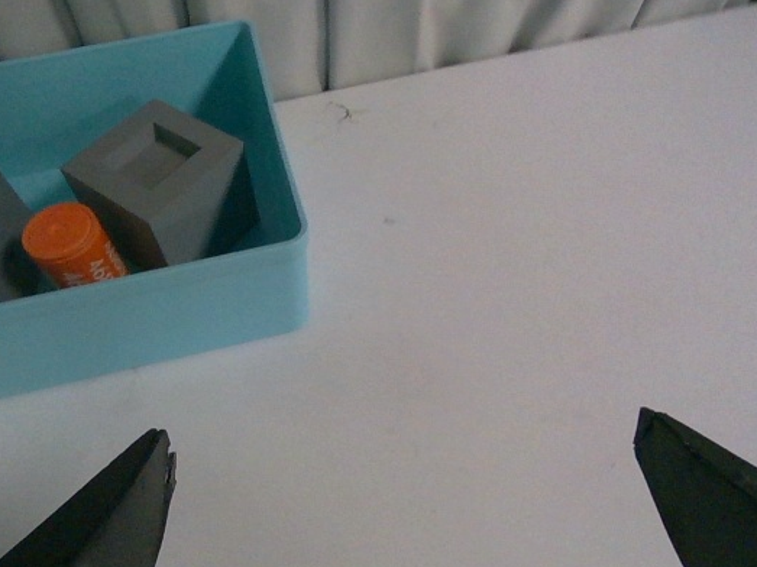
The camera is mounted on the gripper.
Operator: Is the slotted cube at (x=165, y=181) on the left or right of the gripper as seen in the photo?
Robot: left
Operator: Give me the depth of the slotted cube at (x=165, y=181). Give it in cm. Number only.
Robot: 38.6
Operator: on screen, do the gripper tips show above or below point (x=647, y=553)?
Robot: above
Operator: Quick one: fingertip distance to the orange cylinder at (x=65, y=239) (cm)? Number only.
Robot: 32.0
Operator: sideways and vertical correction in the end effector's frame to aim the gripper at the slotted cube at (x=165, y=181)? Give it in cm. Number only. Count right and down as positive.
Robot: -12.1, 5.2
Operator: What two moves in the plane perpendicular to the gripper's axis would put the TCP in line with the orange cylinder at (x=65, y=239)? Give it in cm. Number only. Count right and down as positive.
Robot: -17.6, 7.5
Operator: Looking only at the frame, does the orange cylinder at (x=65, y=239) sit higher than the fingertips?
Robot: yes
